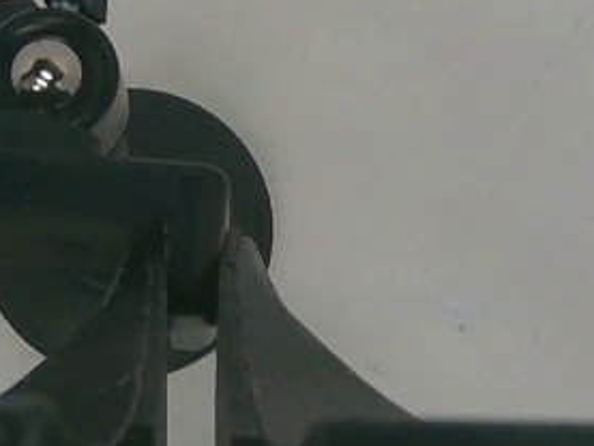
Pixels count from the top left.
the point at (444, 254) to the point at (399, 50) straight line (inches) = 3.4
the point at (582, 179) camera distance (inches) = 13.7
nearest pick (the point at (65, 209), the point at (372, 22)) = point at (65, 209)
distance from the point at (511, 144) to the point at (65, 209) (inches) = 9.8
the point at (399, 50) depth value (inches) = 13.9
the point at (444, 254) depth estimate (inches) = 13.2
